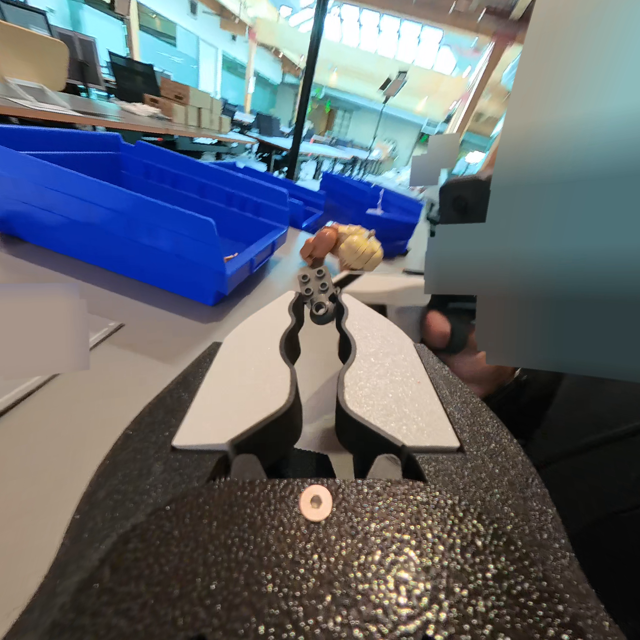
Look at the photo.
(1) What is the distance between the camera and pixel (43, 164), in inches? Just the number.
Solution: 9.3
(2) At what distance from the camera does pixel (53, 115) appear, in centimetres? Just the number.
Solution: 124.0
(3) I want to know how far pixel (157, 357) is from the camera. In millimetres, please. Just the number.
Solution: 226
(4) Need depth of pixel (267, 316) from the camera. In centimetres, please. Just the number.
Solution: 10.7
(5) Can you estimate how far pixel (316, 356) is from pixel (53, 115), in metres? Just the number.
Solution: 1.844
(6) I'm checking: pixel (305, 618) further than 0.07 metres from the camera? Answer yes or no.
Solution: no
